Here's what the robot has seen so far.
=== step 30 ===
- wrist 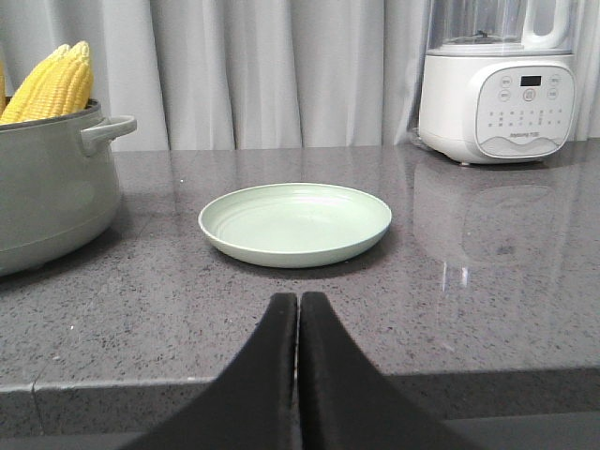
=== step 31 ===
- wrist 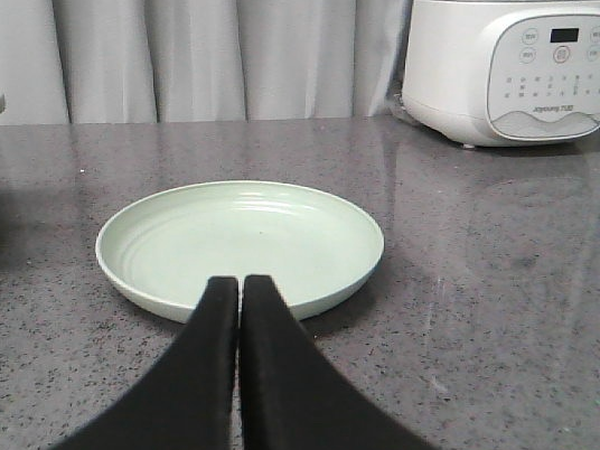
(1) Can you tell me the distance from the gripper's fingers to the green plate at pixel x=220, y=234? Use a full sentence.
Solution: The separation between the fingertips and the green plate at pixel x=220, y=234 measures 31.0 cm.
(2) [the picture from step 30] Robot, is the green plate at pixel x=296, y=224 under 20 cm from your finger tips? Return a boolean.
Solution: False
